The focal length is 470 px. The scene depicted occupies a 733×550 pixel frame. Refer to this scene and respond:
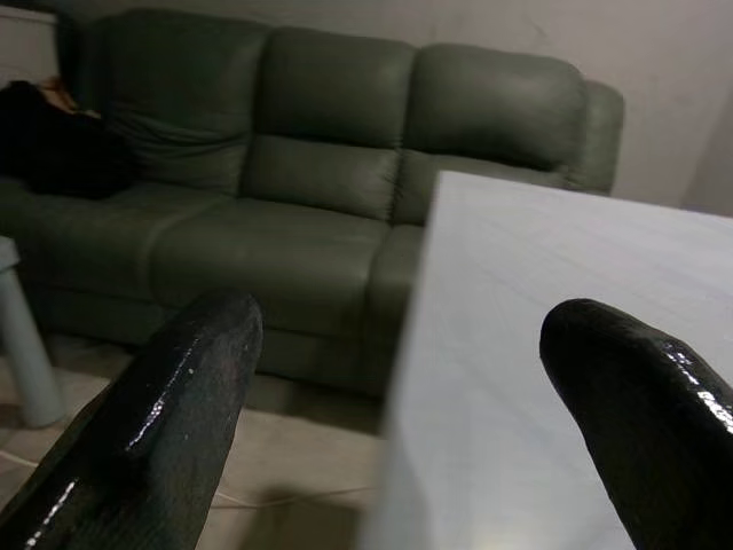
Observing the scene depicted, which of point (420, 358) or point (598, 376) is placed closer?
point (598, 376)

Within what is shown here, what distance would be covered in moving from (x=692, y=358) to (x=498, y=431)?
0.156 m

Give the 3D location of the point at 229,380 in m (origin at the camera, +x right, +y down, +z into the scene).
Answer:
(-0.025, 0.018, 0.081)

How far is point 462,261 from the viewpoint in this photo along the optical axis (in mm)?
410

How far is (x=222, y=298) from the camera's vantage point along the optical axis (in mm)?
90

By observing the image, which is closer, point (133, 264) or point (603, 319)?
point (603, 319)

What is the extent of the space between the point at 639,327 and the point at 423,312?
0.233 meters

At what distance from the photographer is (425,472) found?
0.185 metres

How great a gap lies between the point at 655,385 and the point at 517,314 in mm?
270

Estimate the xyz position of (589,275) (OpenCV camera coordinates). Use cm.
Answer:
(19.9, 0.0, 42.8)

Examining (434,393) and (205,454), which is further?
(434,393)

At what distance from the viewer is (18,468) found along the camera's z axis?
92.4 cm

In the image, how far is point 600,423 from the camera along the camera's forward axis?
82 millimetres

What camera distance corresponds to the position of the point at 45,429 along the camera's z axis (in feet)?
3.340

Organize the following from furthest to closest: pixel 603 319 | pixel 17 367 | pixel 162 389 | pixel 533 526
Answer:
pixel 17 367
pixel 533 526
pixel 603 319
pixel 162 389

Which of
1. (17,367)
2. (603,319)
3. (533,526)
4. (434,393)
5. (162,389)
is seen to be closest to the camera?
(162,389)

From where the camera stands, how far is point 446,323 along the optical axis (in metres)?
0.301

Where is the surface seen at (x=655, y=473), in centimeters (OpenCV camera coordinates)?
(4.1, 2.9, 6.8)

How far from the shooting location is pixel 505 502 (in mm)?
178

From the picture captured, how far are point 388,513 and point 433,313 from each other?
162 mm

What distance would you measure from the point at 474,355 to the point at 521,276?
6.04 inches

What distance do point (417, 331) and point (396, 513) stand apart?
13.2 centimetres

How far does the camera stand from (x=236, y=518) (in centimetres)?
88.7
